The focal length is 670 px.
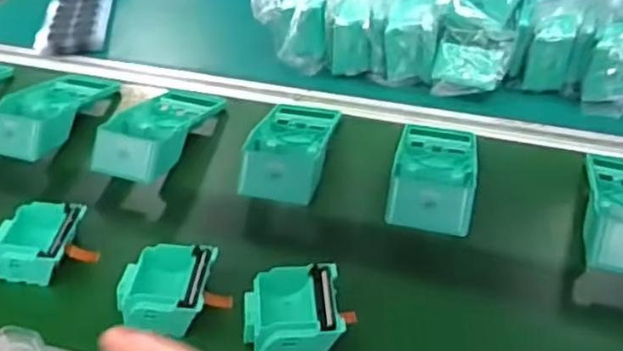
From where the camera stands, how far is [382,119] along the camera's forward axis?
85.0 cm

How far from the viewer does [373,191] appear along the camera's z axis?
729 mm

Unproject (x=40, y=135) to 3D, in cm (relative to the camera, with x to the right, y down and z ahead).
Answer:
(-31.2, -4.5, 75.4)

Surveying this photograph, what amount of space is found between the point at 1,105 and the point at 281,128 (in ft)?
1.11

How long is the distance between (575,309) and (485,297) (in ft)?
0.26

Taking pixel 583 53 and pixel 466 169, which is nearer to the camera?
pixel 466 169

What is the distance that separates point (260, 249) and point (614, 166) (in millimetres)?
409

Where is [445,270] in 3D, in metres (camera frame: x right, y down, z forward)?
(0.133, 0.095, 0.680)

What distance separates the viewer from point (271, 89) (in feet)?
2.95

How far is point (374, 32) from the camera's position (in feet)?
2.88

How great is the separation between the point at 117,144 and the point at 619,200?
0.53m

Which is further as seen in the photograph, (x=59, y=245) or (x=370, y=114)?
(x=370, y=114)

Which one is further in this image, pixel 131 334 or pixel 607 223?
pixel 607 223

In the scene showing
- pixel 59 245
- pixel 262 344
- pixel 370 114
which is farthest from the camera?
pixel 370 114

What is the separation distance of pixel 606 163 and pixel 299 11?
41.7 centimetres

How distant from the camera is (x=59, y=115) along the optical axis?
77.5cm

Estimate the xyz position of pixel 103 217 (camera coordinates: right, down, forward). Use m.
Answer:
(-0.222, 0.045, 0.702)

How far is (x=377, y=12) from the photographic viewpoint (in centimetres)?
88.4

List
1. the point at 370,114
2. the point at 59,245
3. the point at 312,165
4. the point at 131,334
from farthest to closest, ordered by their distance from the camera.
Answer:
the point at 370,114 → the point at 312,165 → the point at 59,245 → the point at 131,334

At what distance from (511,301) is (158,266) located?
1.115ft

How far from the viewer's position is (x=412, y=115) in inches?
33.67

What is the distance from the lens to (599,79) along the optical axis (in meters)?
0.86

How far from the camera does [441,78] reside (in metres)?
0.87
